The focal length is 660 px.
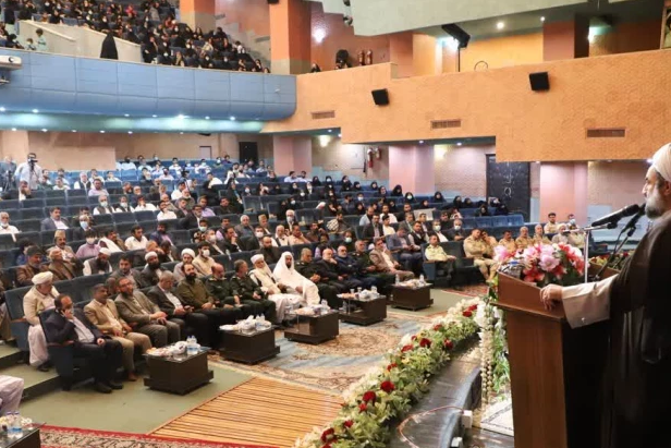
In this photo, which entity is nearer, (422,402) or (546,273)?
(546,273)

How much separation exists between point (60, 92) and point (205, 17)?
838 centimetres

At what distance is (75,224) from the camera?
35.6 feet

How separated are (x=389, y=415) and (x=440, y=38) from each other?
17351mm

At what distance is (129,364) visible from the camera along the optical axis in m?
6.56

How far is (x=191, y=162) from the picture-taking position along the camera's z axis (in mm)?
20885

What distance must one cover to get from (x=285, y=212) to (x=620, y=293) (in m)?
11.5

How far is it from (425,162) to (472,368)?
49.8ft

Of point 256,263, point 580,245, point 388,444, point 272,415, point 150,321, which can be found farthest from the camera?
point 580,245

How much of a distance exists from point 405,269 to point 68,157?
1274 cm

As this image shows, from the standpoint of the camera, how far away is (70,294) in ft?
24.3

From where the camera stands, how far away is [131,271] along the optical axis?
26.1 feet

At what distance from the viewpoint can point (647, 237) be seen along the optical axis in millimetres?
2310

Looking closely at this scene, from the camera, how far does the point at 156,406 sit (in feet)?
19.1

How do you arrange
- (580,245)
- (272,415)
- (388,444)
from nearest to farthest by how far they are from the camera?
(388,444) < (272,415) < (580,245)

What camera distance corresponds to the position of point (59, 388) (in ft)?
20.7

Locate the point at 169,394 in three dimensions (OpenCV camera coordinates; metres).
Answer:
(-1.58, 1.62, 6.15)

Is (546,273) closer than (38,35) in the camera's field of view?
Yes

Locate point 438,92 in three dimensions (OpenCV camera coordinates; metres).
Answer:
(2.61, -3.33, 17.04)

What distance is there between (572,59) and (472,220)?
13.4 ft

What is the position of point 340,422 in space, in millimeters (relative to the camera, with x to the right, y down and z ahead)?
(25, 995, 3254)

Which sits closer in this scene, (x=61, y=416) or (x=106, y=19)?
(x=61, y=416)

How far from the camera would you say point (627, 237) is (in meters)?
2.47
